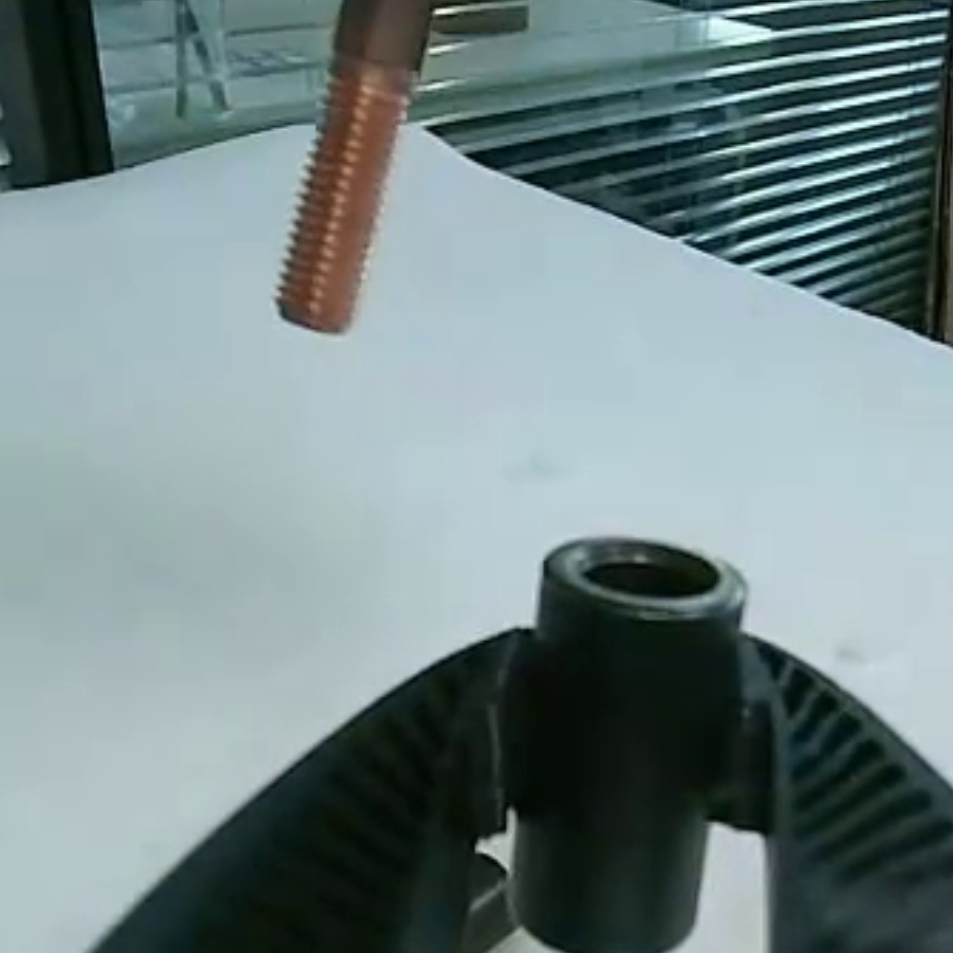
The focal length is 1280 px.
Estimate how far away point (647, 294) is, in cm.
57.8
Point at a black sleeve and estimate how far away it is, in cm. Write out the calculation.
Position in the image: (627, 738)
Edges: (563, 950), (668, 545)
Apparent size = √((668 − 563)² + (950 − 545)²) = 418 px
True size ≈ 4.2 cm
Distance = focal length × true size ÷ apparent size = 1280 × 4.2 ÷ 418 = 12.9 cm
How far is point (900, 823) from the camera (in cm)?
10.1
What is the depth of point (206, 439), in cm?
43.3
